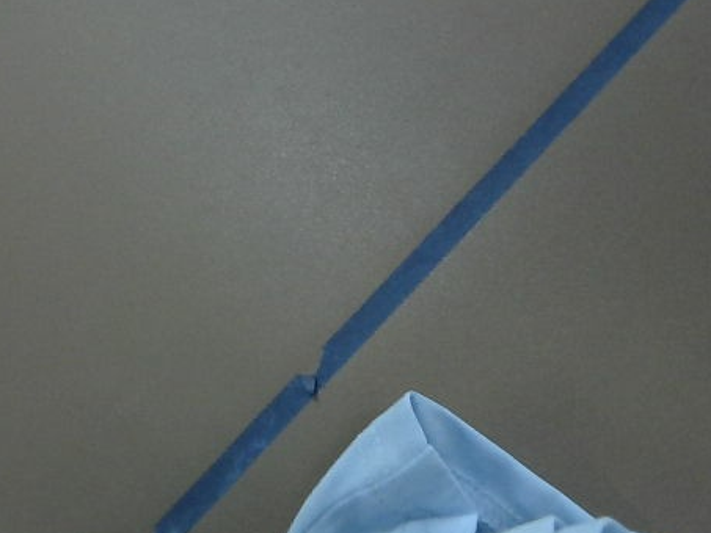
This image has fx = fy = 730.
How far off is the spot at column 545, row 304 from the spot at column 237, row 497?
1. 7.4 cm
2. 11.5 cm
2.
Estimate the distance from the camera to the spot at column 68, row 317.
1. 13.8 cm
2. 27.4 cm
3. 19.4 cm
2.
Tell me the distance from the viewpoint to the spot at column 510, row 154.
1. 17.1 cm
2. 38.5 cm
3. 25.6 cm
3.
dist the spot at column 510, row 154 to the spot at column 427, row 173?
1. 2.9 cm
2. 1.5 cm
1.
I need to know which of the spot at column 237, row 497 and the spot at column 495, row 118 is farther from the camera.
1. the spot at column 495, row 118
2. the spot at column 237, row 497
1.
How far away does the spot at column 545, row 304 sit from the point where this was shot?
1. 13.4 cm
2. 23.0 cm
2.
